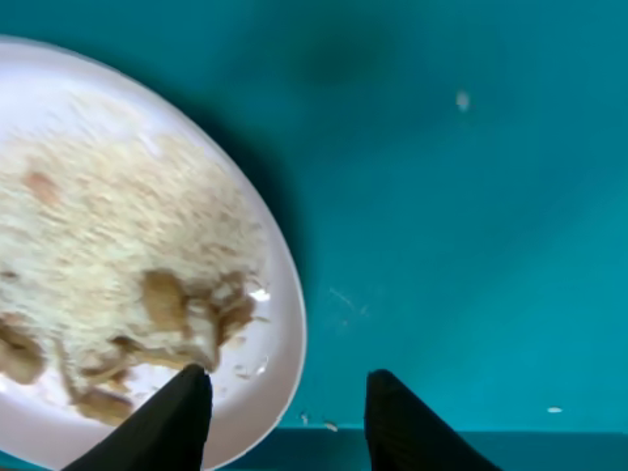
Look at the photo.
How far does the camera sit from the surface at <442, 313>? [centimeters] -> Roughly 16.1 cm.
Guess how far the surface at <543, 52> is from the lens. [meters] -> About 0.124 m.
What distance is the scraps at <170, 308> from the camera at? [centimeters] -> It's about 15.2 cm away.
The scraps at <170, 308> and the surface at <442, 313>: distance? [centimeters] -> Best guess: 10.0 cm.
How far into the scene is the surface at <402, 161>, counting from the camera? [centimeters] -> 13.9 cm from the camera.
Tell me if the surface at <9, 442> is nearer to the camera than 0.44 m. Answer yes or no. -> Yes
